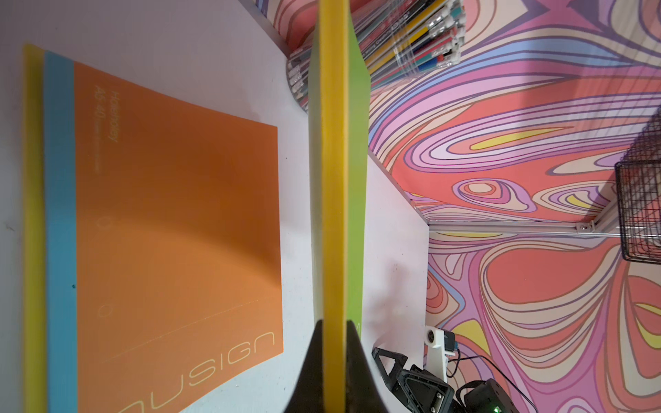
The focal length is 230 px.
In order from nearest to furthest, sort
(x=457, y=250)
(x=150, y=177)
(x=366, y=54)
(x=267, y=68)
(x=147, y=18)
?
(x=150, y=177) → (x=147, y=18) → (x=366, y=54) → (x=267, y=68) → (x=457, y=250)

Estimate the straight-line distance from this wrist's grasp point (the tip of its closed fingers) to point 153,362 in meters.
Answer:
0.14

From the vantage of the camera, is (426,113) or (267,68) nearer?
(267,68)

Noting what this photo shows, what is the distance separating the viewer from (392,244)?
1.828 ft

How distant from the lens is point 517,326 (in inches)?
27.02

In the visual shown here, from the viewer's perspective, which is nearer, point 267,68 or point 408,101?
point 267,68

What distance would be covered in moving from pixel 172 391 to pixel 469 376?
0.85 meters

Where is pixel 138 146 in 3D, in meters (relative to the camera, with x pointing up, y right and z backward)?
(0.034, -0.123, -0.147)

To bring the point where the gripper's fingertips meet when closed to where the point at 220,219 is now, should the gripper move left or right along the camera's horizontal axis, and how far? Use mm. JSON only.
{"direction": "left", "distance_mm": 92}

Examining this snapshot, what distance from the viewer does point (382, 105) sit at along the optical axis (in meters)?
0.41

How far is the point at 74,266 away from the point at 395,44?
0.942 feet

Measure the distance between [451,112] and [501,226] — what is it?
1.912ft

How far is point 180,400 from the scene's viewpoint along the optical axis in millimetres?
163

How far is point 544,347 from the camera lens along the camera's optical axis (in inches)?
25.28

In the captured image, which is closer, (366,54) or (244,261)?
(244,261)

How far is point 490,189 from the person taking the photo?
0.61 meters

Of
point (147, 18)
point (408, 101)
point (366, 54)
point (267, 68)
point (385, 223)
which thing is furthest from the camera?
point (385, 223)

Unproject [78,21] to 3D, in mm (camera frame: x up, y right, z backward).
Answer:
(109, -163, -148)

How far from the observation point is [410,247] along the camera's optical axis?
670 mm

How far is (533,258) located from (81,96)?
0.99 m

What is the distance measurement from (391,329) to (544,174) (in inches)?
18.71

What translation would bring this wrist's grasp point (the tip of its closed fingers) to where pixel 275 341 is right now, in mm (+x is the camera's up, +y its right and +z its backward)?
(-77, -56, -132)

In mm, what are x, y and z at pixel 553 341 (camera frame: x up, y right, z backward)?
(-358, 612, -635)

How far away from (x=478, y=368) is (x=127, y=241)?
92.0 cm

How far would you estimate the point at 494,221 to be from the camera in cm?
79.0

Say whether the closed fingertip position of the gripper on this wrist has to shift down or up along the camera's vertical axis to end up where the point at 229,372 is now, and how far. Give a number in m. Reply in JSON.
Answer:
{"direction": "down", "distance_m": 0.082}

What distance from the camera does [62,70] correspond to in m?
0.12
